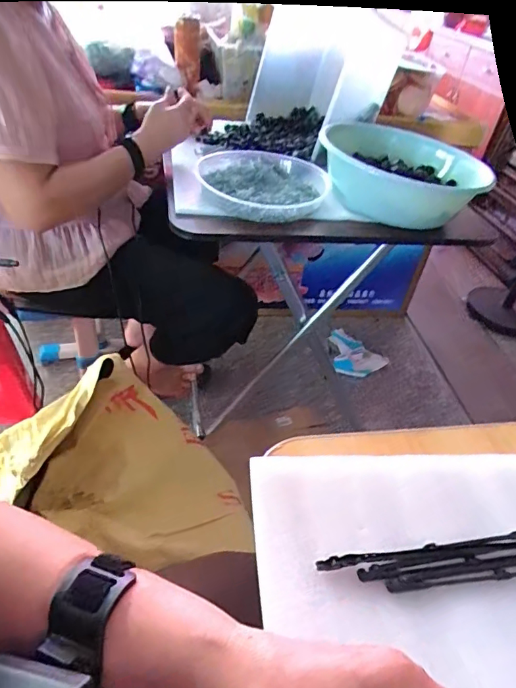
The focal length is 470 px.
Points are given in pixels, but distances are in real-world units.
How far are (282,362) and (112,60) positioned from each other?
1.03 m

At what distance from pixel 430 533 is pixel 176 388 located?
1.02m

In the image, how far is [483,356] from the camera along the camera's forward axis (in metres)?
1.67

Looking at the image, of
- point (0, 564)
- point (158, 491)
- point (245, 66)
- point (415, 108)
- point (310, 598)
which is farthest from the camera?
point (415, 108)

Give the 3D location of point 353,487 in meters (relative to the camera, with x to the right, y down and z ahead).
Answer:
(0.072, 0.108, 0.354)

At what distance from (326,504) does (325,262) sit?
4.364ft

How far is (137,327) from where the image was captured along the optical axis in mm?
1313

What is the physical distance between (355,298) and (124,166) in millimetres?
1109

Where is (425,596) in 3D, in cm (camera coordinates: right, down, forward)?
(11.2, 16.9, 31.3)

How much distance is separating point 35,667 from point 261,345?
1364 mm

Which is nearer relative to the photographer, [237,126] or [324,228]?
[324,228]

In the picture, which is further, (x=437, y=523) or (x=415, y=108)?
(x=415, y=108)

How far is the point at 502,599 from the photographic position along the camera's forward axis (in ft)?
1.04

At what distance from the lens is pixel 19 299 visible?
94.4cm

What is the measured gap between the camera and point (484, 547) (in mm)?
340

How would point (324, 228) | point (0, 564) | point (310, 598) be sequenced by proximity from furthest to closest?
point (324, 228), point (310, 598), point (0, 564)

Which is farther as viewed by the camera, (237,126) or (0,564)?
(237,126)

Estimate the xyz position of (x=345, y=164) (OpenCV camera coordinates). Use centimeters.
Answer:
(14.6, -29.8, 77.5)

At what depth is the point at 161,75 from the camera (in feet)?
4.07

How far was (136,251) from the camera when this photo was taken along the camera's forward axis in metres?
0.85

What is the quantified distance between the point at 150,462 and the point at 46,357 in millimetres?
906

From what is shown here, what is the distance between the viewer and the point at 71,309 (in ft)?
3.20

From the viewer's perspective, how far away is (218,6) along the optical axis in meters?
1.56
